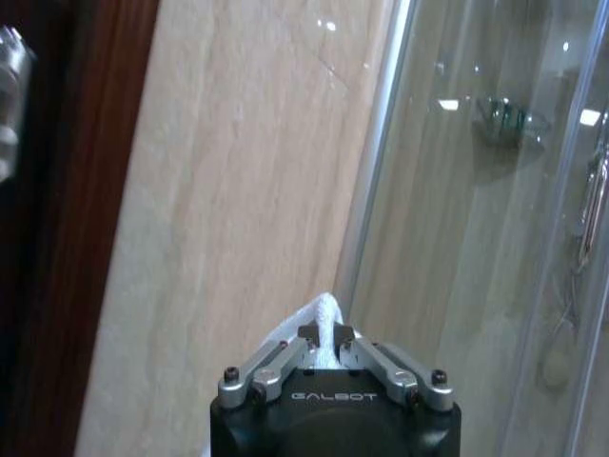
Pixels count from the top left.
**Question:** Depth to the towel near <329, 309>, please.
**Answer:** Around 8.0 in

**Question:** Is the surface at <478, 253> nearer the camera than the surface at <52, 81> is? Answer yes or no.
**Answer:** No

**Question:** how far away is the towel near <329, 309> from the surface at <549, 196>
**Answer:** Around 20.4 in

**Question:** The surface at <292, 120> is less than 41 in from camera, true? Answer yes or no.
**Answer:** Yes

